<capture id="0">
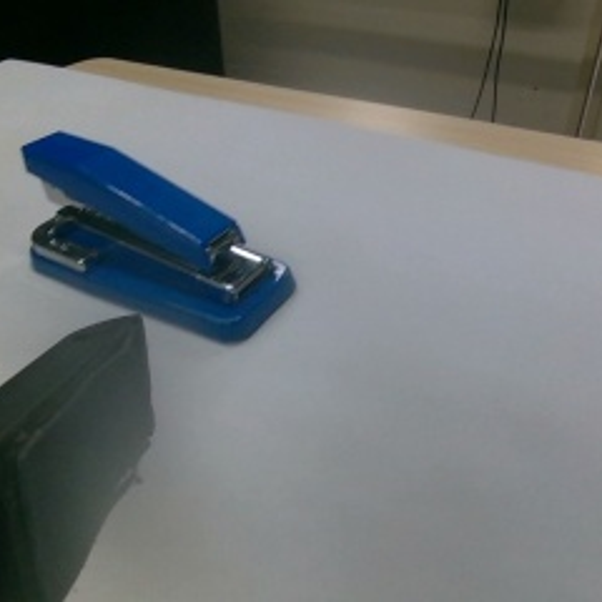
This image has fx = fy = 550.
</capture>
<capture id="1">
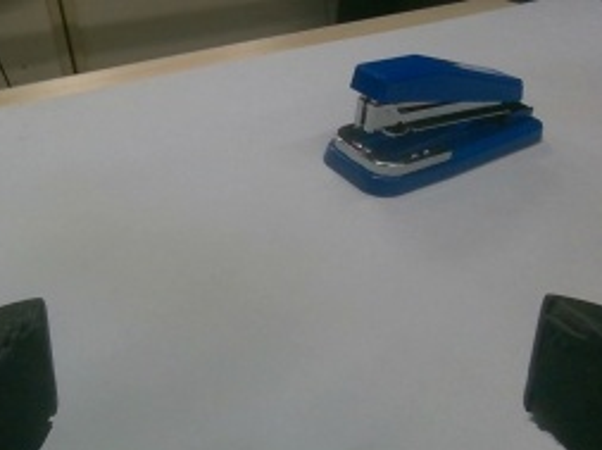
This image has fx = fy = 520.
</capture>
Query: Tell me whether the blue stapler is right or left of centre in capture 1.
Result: right
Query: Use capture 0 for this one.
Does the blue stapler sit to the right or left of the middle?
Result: left
